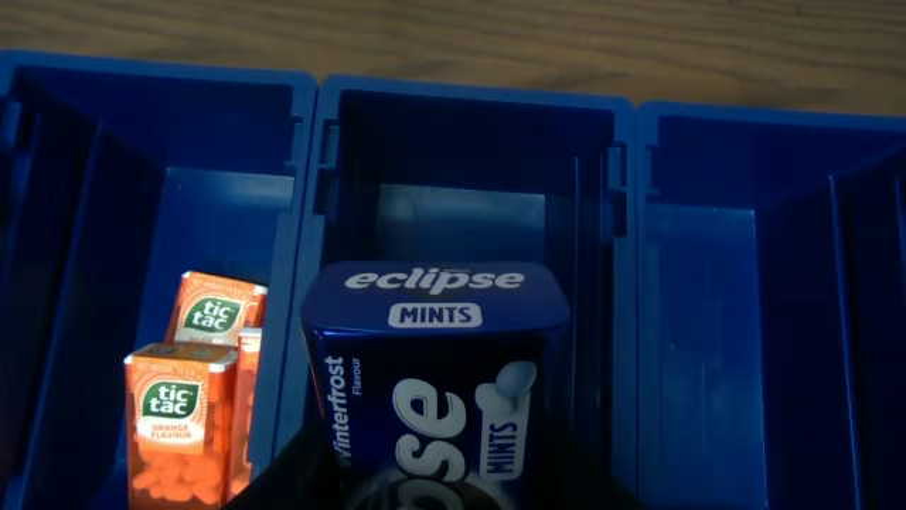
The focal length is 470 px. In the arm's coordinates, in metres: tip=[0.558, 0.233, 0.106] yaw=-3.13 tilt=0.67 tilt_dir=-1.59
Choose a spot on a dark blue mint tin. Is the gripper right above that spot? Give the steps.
Dark blue mint tin: at (431, 370)
Going straight down, the gripper lands at: (451, 401)
Offset right in the image ~ -0.004 m
Offset up in the image ~ 0.008 m
Image right, in the arm's axes = (cos(yaw), sin(yaw)) = (cos(-3.13), sin(-3.13)) = (-1.000, -0.012)
Image up, in the arm's axes = (-sin(yaw), cos(yaw)) = (0.012, -1.000)
Move = offset right * image right + offset up * image up = -0.004 * (-1.000, -0.012) + 0.008 * (0.012, -1.000) = (0.004, -0.008) m
Target = tip + move = (0.558, 0.233) + (0.004, -0.008) = (0.562, 0.225) m
Distance to move = sqrt(0.004**2 + (-0.008)**2) = 0.009 m
Lined up (within 0.02 m)? 0.009 < 0.02, so yes
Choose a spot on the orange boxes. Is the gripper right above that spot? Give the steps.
Orange boxes: at (191, 383)
Going straight down, the gripper lands at: (451, 401)
Offset right in the image ~ -0.093 m
Offset up in the image ~ -0.005 m (measured parallel to the ground, though from here the point appears above the landing spot)
Image right, in the arm's axes = (cos(yaw), sin(yaw)) = (cos(-3.13), sin(-3.13)) = (-1.000, -0.012)
Image up, in the arm's axes = (-sin(yaw), cos(yaw)) = (0.012, -1.000)
Move = offset right * image right + offset up * image up = -0.093 * (-1.000, -0.012) + (-0.005) * (0.012, -1.000) = (0.093, 0.006) m
Target = tip + move = (0.558, 0.233) + (0.093, 0.006) = (0.651, 0.239) m
Distance to move = sqrt(0.093**2 + 0.006**2) = 0.093 m
Lined up (within 0.02 m)? 0.093 >= 0.02, so no
